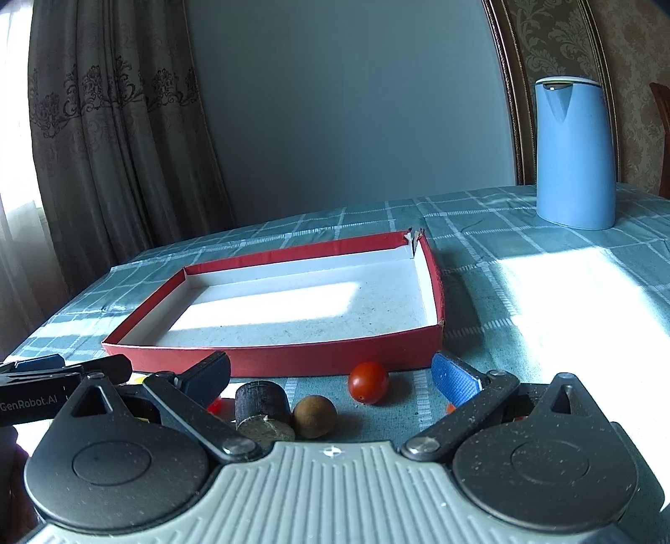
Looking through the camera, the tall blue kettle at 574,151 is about 32.1 centimetres away.
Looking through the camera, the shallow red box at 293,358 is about 20.9 centimetres away.
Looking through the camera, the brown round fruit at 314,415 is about 16.4 centimetres away.
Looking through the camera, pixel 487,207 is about 50.4 centimetres away.
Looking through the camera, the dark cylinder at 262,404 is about 16.3 centimetres away.
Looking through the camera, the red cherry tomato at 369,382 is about 18.2 centimetres away.
